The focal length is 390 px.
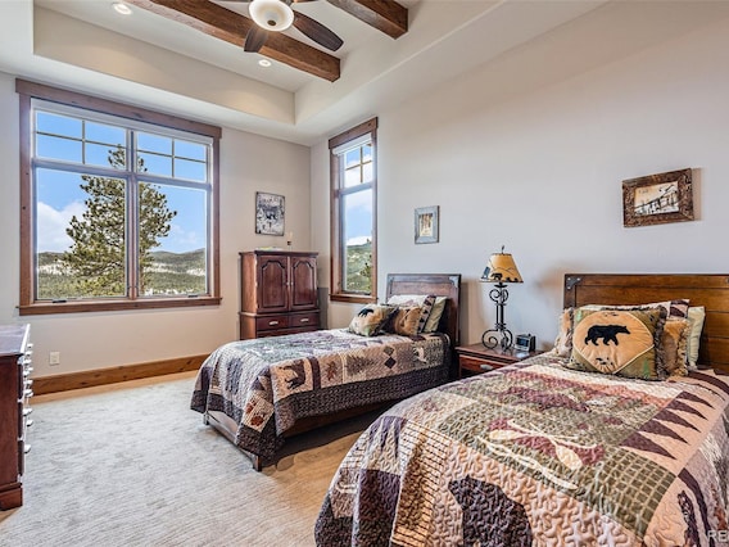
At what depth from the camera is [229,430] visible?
2.92 meters

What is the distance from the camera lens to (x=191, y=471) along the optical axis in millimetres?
2513

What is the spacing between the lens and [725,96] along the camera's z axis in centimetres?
232

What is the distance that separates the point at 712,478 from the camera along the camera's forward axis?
3.98ft

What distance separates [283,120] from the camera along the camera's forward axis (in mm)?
5132

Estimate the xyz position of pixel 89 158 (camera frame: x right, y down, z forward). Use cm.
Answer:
(-303, -127, 449)

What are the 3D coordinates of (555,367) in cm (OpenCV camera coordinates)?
(109, 54, 222)

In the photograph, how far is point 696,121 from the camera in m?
2.43

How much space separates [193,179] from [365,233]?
2323 millimetres

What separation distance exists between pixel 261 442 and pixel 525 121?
3223 mm

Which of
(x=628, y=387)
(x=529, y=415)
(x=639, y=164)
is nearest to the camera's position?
(x=529, y=415)

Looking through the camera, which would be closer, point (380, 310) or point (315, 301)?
point (380, 310)

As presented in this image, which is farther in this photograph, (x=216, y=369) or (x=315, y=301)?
(x=315, y=301)

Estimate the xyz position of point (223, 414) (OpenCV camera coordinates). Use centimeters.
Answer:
(-104, 105, 298)

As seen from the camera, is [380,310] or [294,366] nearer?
[294,366]

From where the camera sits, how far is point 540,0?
276cm

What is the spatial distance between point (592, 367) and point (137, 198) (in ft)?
16.2

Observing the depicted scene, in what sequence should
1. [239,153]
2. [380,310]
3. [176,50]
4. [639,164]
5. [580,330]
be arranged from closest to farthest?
[580,330] → [639,164] → [380,310] → [176,50] → [239,153]

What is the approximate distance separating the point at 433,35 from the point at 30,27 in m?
3.27

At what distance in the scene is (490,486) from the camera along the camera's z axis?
1224mm

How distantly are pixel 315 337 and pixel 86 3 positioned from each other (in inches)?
138

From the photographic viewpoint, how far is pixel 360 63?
4.15 m

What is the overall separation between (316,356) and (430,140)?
8.62 feet
